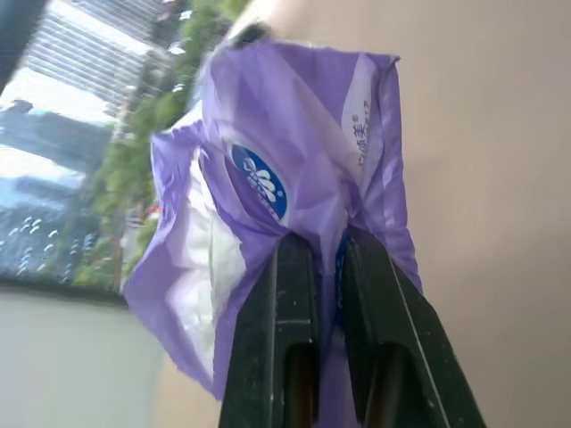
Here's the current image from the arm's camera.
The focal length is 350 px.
Query: Say whether point (178, 210) is located less than 4 inches from the camera that shot this. True or false?
Result: False
Query: What's farther from the viewpoint: point (303, 122) or point (212, 271)?
Result: Point (212, 271)
Query: Next: point (227, 183) or point (393, 314), which is closer to the camera?
Result: Point (393, 314)
Query: Along the viewing direction, how far away is point (273, 128), in inches? A rough figure will do. Don't use digits.
Result: Three inches
